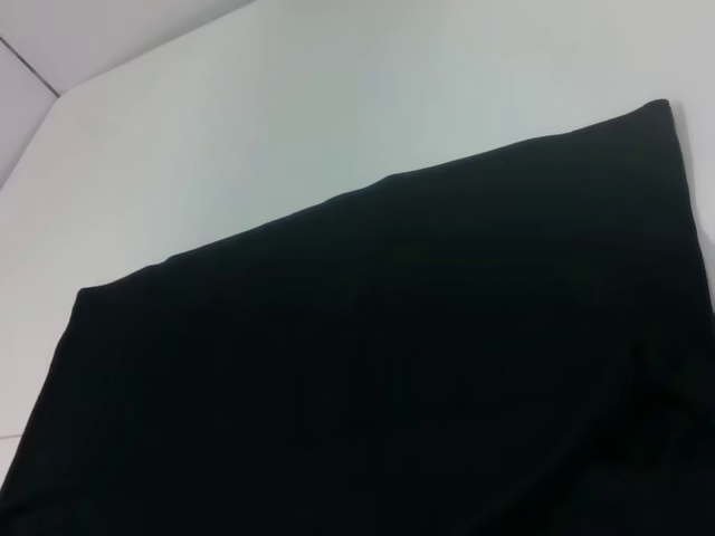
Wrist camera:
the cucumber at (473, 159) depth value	Cucumber not visible.
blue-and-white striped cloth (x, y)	Blue-and-white striped cloth not visible.
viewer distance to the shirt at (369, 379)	0.414 metres.
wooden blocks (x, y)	Not in this picture.
